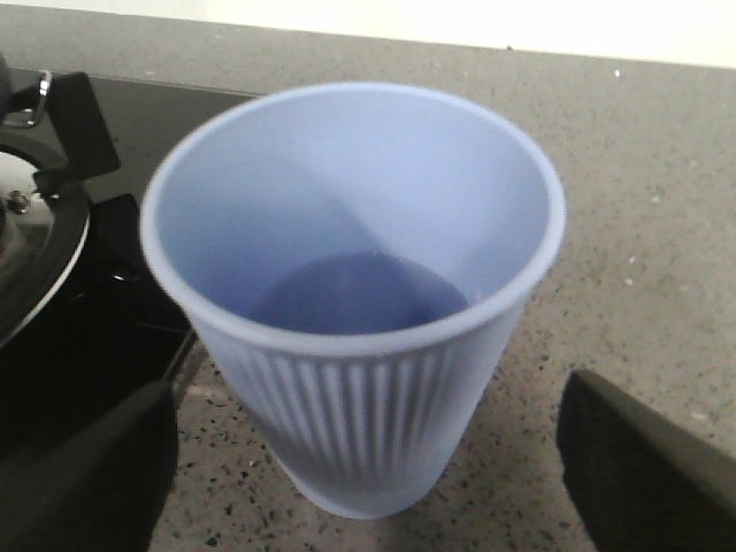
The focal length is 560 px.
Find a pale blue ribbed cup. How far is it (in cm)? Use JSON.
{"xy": [303, 177], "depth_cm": 14.6}
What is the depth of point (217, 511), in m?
0.172
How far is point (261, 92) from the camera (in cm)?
34.4
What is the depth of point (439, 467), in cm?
15.6
